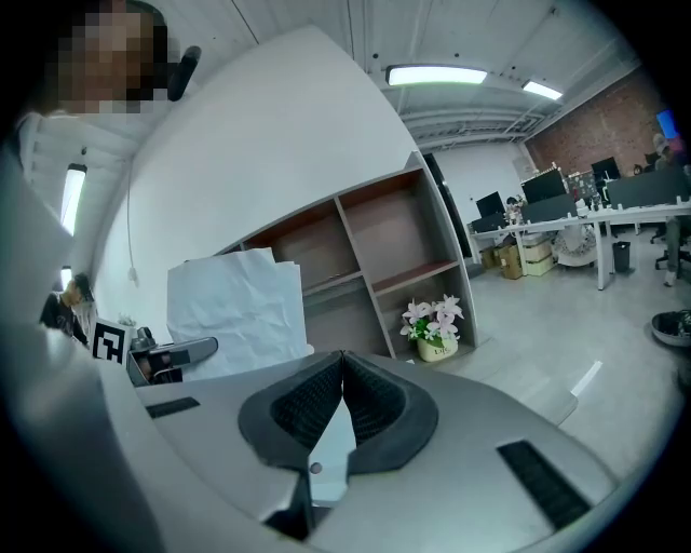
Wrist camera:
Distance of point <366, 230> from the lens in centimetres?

About 53.5 cm from the camera.

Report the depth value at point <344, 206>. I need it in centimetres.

Around 50.4 cm.

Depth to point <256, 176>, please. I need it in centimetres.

I'd say 54.4 cm.

